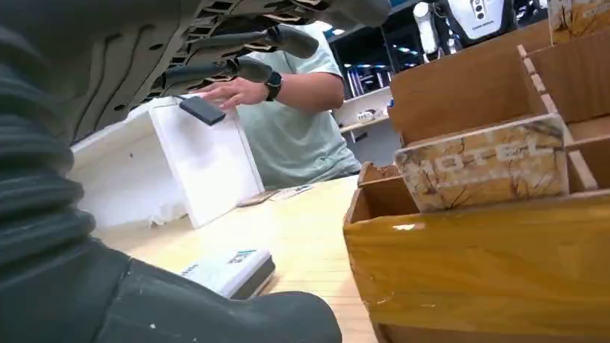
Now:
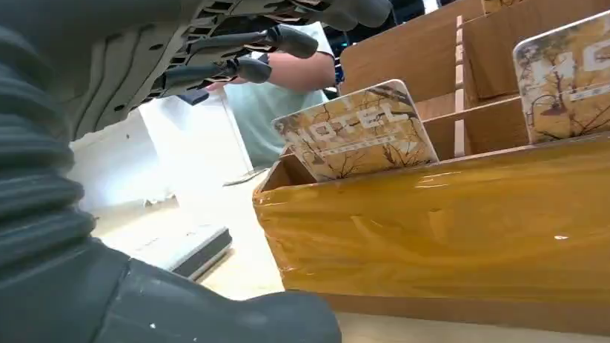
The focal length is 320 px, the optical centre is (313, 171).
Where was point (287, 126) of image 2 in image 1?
[410, 157]
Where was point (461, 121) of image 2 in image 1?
[577, 153]
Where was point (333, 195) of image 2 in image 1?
[444, 226]
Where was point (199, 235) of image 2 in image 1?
[243, 262]
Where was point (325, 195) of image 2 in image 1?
[433, 226]
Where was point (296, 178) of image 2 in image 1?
[377, 206]
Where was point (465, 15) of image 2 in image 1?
[525, 45]
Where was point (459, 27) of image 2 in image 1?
[524, 57]
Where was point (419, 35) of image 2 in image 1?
[474, 63]
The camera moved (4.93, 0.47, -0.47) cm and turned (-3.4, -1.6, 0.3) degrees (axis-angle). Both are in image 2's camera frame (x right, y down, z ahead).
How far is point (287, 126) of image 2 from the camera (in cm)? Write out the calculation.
In image 1: (410, 157)
Lens distortion: small
Without the rotation = (410, 157) rotated by (3.4, 1.6, -0.3) degrees = (420, 137)
Parallax in x = 420 - 287 = 133 px
Pixels from centre = 420 - 313 = 107 px
Depth = (focal length · move right - pixels from centre · move ahead) / parallax = (320 · 4.93 - 107 · (-0.47)) / 133 = (1577.6 - (-50.29)) / 133 = 1627.89 / 133 = 12.2 cm
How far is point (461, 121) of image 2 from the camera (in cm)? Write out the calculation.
In image 1: (577, 153)
Lens distortion: small
Without the rotation = (577, 153) rotated by (3.4, 1.6, -0.3) degrees = (594, 132)
Parallax in x = 594 - 461 = 133 px
Pixels from centre = 594 - 313 = 281 px
Depth = (focal length · move right - pixels from centre · move ahead) / parallax = (320 · 4.93 - 281 · (-0.47)) / 133 = (1577.6 - (-132.07)) / 133 = 1709.67 / 133 = 12.9 cm
